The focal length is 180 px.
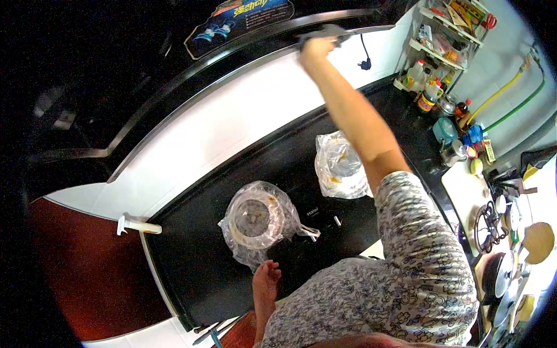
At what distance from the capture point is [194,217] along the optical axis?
2.497 feet

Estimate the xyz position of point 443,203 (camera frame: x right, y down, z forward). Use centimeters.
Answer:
(67.7, 12.1, 62.3)

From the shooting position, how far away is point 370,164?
26.0cm

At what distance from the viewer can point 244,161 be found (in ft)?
2.422

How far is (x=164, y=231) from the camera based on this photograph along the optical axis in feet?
2.348

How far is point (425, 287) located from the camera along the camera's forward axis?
106 millimetres

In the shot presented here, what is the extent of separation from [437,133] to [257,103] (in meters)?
0.866

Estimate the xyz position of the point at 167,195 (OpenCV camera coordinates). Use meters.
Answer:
(-0.591, 0.082, 0.642)

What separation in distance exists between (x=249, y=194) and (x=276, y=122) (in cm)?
30.2

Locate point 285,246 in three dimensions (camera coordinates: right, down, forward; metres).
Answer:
(-0.048, 0.265, 0.653)

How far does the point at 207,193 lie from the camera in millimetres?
746

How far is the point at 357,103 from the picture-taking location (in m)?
0.252

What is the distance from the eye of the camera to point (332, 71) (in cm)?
25.7

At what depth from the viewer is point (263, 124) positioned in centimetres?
65.5
